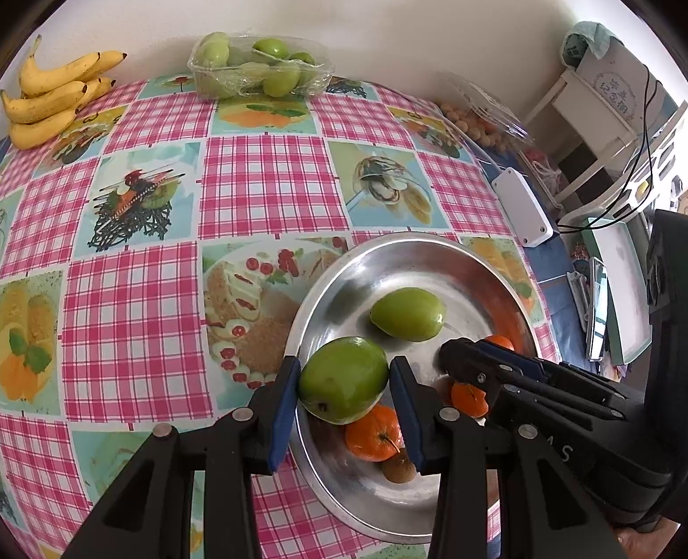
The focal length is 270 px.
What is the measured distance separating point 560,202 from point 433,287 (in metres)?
0.50

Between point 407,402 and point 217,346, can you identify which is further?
point 217,346

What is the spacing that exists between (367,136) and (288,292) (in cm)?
22.3

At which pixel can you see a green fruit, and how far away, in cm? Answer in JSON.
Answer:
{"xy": [343, 379], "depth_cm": 9.9}

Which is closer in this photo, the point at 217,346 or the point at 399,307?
the point at 217,346

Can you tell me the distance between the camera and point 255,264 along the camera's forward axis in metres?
0.19

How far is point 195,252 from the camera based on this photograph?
178 mm

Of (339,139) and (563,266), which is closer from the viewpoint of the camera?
(339,139)

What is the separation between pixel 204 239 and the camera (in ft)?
0.60

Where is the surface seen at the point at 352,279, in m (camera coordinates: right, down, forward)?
(0.006, 0.000, 0.186)

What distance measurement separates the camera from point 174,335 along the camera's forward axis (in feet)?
0.50

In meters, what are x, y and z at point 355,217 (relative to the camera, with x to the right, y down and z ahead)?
(0.010, -0.056, 0.237)

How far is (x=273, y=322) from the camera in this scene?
17.7 cm

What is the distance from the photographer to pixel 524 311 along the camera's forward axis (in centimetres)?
21.9

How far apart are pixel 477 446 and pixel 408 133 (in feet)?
1.22

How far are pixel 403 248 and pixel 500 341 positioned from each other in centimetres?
11.3

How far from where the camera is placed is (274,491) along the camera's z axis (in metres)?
0.13

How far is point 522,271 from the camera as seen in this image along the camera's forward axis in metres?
0.30
